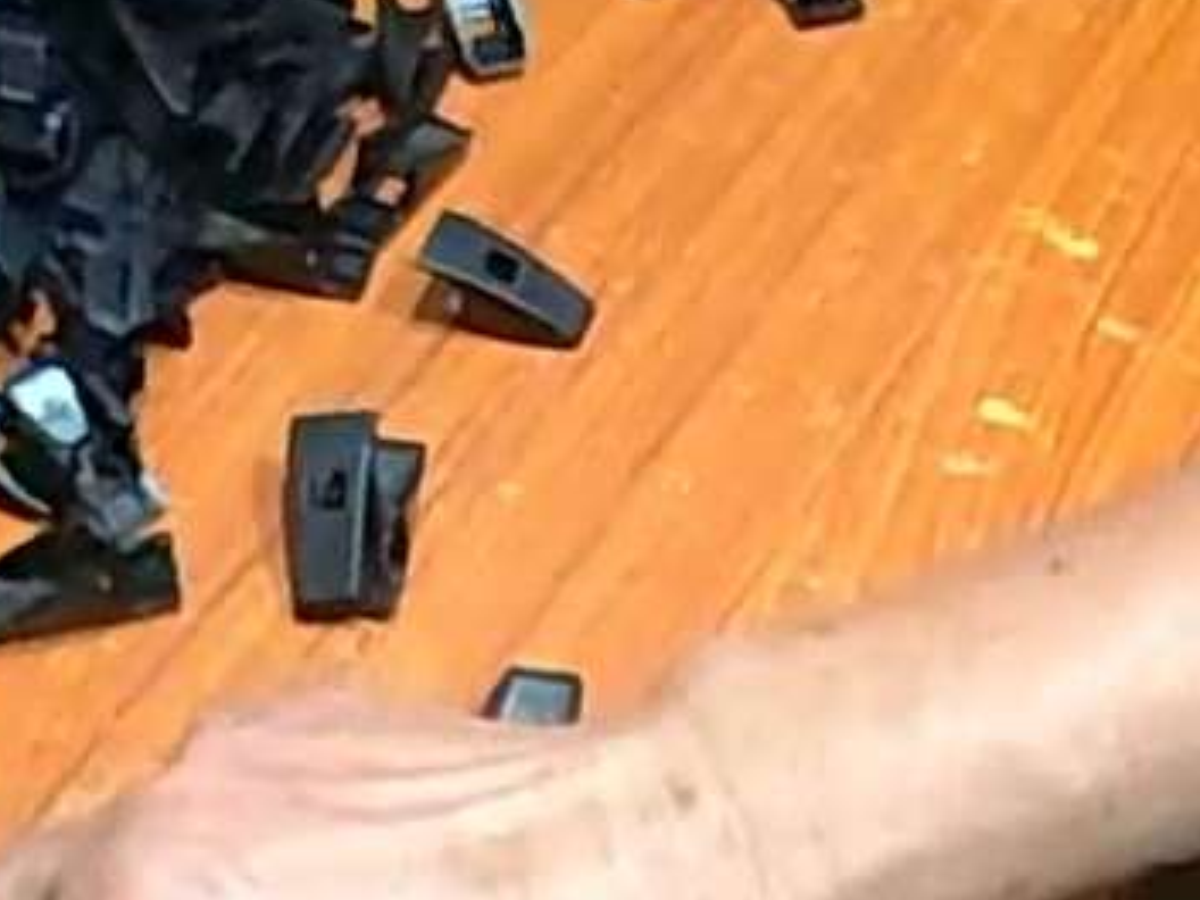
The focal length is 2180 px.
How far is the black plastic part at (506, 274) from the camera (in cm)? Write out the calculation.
Opposite edges: (422, 243), (583, 343)
True size ≈ 4.3 cm
Size in the image = √((583 - 422)² + (343 - 243)²) = 190 px
Depth = focal length × true size / size in the image = 2180 × 4.3 / 190 = 49.3 cm
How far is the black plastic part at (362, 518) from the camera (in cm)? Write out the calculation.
Opposite edges: (353, 411), (353, 622)
True size ≈ 4.3 cm
Size in the image = 622 - 411 = 211 px
Depth = focal length × true size / size in the image = 2180 × 4.3 / 211 = 44.4 cm
